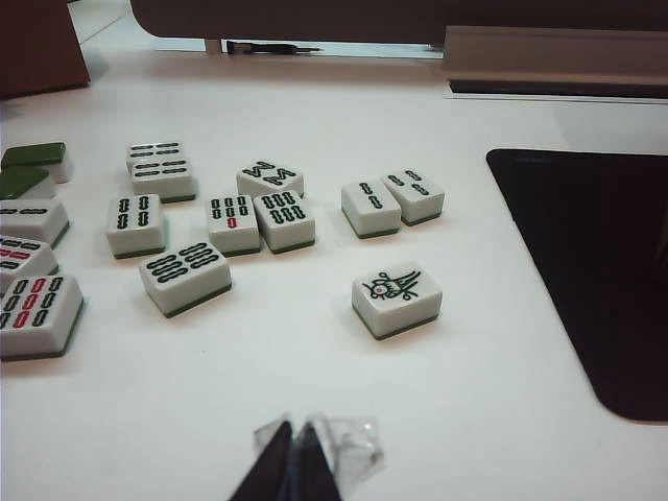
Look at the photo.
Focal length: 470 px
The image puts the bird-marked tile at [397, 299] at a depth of 10.3 inches.
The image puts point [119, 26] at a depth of 30.8 inches.
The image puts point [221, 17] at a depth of 25.6 inches.
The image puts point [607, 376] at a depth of 9.8 inches.
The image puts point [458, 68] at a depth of 25.4 inches.
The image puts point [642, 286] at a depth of 12.0 inches.
